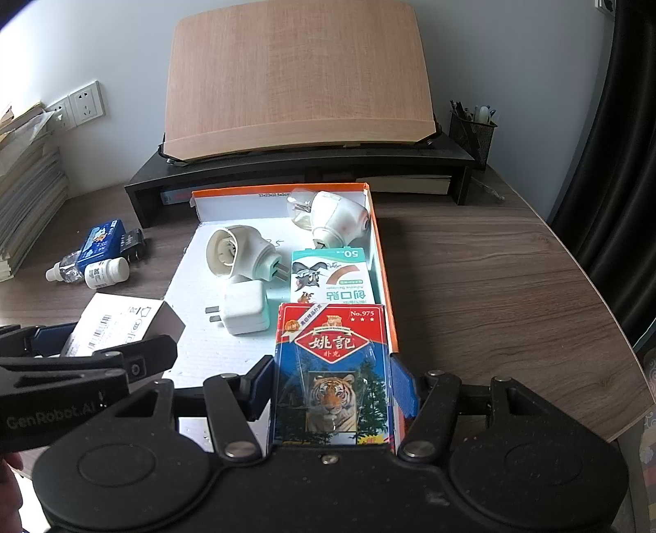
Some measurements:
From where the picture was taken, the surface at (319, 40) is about 13.0 inches away.
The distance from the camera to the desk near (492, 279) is 12.0 inches.
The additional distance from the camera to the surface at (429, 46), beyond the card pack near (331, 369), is 10.6 inches.
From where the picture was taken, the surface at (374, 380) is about 5.0 inches away.
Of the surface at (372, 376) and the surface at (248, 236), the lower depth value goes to the surface at (372, 376).
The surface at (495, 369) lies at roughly 9.1 inches from the camera.
